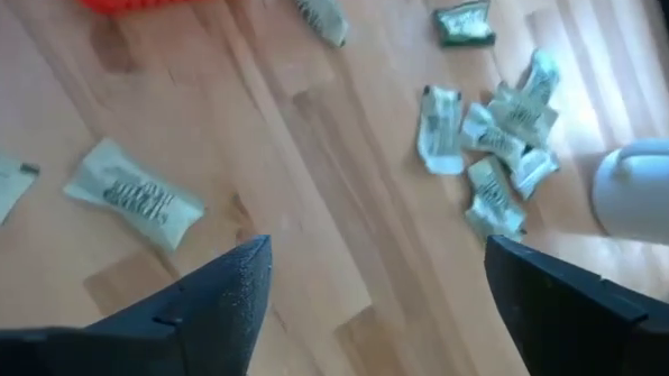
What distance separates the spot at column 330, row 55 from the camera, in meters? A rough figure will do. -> Its depth is about 0.23 m.
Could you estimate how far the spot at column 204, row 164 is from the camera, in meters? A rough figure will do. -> The depth is 0.21 m.
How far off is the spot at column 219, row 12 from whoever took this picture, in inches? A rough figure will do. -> 8 in.
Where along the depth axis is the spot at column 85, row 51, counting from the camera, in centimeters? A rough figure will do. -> Close to 19 cm.
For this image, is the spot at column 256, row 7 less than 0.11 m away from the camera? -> No.
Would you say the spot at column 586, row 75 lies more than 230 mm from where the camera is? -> Yes.
